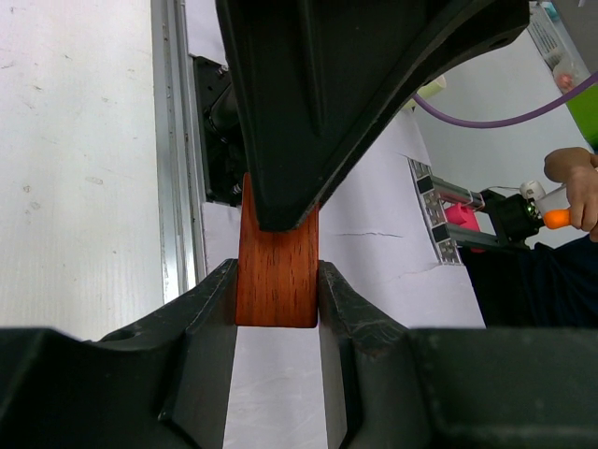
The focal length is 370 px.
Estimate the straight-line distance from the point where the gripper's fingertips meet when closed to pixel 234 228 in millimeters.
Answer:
260

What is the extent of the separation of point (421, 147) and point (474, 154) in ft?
5.132

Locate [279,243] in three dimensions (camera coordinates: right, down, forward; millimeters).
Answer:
(-5, 6, 137)

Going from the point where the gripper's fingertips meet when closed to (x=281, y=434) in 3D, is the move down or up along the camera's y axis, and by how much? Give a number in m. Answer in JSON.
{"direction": "down", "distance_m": 0.180}

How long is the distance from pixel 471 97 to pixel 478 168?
19.99 inches

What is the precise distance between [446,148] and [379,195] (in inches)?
75.50

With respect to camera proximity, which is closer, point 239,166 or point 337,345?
point 337,345

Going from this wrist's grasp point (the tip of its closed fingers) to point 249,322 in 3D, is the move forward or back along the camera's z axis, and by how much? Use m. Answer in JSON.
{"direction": "back", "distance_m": 0.021}

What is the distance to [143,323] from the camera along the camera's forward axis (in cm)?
8.4

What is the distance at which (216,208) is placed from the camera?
39.6 centimetres

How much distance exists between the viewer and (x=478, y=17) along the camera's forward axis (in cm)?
13.6

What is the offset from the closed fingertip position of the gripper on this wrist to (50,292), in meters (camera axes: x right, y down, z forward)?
(-0.174, 0.031, 0.121)

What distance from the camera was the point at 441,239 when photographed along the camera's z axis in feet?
2.387

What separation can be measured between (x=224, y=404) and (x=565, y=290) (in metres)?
1.105

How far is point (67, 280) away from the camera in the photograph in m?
0.281

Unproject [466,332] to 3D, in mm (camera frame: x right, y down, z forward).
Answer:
(16, 10, 34)

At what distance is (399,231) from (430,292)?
11.9 cm

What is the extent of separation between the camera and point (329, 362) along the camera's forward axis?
9.9 cm

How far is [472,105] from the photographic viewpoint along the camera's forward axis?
2.312m

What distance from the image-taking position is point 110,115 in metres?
0.359

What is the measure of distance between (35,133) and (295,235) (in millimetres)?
286

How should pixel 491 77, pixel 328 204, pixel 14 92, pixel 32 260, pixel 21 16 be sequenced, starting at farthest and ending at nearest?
pixel 491 77, pixel 328 204, pixel 21 16, pixel 14 92, pixel 32 260

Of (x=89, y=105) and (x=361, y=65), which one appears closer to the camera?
(x=361, y=65)

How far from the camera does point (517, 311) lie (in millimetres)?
980

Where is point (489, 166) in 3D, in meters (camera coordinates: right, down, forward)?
(1.155, -0.363, 2.133)

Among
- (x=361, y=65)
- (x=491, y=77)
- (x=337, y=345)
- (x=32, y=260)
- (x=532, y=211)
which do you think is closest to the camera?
(x=337, y=345)

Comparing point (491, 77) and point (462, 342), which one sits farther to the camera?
point (491, 77)
